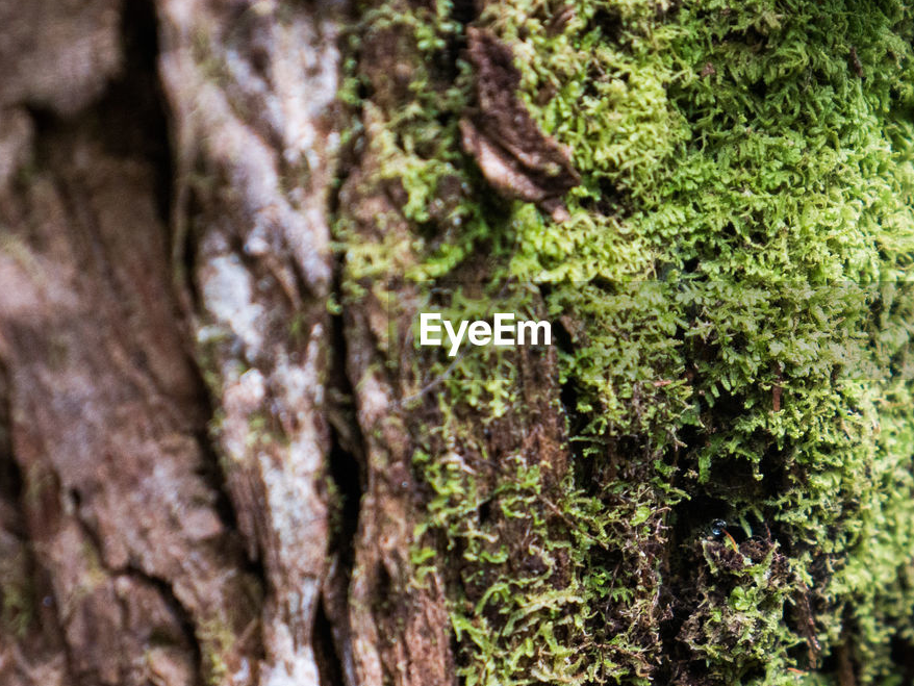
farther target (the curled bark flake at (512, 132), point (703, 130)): point (703, 130)
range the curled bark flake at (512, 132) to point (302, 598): 0.095 m
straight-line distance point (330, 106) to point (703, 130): 0.076 m
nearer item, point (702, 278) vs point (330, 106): point (330, 106)
